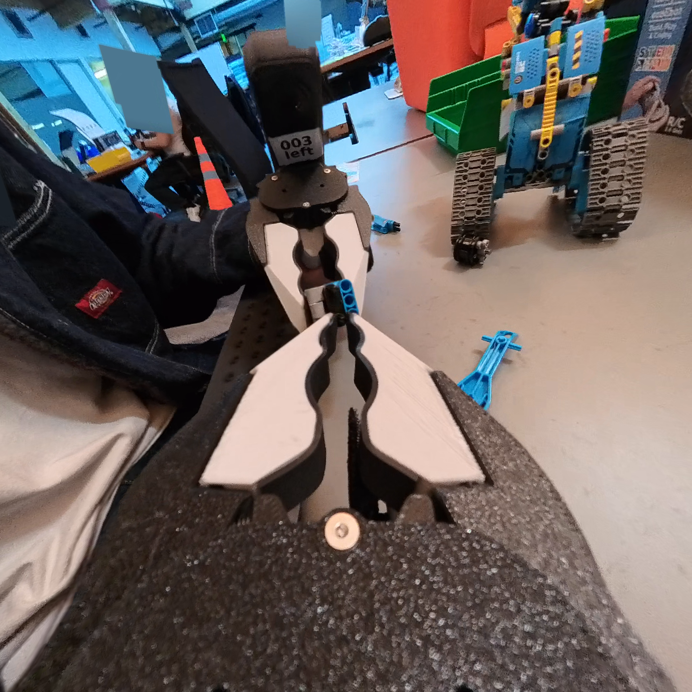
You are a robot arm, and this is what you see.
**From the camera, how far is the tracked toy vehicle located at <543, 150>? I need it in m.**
0.262

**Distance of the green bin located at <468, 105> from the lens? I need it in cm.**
43.3

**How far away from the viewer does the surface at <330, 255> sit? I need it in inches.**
8.8

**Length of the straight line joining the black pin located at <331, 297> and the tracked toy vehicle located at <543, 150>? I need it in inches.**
10.2

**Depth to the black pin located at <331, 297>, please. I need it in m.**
0.162

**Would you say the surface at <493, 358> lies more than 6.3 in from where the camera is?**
Yes.

